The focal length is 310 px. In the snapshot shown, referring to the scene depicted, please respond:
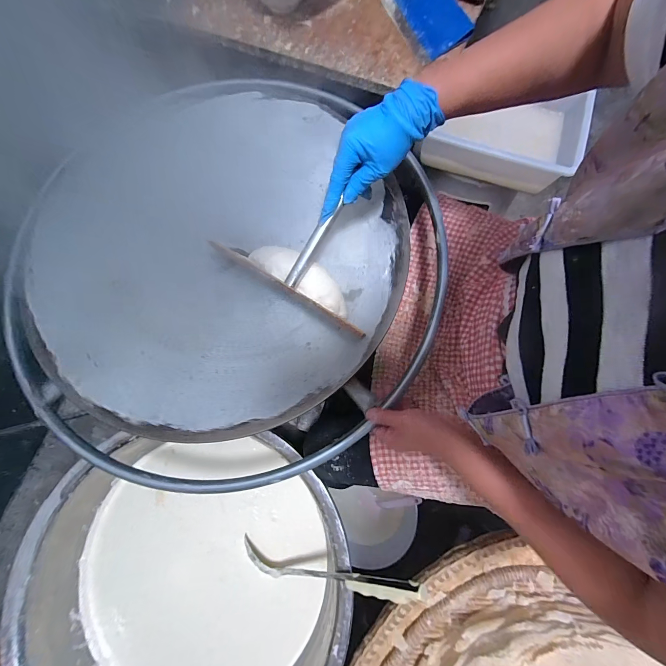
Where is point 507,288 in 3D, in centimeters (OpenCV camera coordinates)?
(21.7, -5.6, 38.1)

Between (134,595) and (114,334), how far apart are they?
1.663 feet

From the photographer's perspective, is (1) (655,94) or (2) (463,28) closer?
(1) (655,94)

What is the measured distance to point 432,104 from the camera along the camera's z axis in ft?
1.040

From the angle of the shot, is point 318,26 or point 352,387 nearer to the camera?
point 352,387

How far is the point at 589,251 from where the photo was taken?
21.7cm

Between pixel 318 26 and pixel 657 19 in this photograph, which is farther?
pixel 318 26

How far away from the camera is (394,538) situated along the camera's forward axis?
2.535 feet

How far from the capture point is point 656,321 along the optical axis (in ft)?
0.591

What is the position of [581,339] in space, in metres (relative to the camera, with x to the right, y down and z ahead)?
(0.180, 0.005, 0.221)

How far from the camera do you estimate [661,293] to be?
179 millimetres

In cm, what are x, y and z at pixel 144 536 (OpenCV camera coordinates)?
(-37.0, 40.0, 60.0)

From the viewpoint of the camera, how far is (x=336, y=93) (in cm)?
58.0

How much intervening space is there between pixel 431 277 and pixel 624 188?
394 mm

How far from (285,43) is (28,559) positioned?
1033 millimetres

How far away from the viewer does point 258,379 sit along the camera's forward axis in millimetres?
411

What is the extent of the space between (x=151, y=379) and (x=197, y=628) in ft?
1.589

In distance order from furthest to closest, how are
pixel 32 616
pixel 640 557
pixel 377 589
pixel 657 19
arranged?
pixel 32 616, pixel 377 589, pixel 657 19, pixel 640 557

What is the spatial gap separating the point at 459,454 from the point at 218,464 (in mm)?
486

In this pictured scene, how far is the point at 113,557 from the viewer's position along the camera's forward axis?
0.589 metres

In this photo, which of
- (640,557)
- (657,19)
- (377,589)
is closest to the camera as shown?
(640,557)

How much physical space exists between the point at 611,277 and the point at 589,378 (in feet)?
0.227

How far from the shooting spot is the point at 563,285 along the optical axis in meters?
0.238
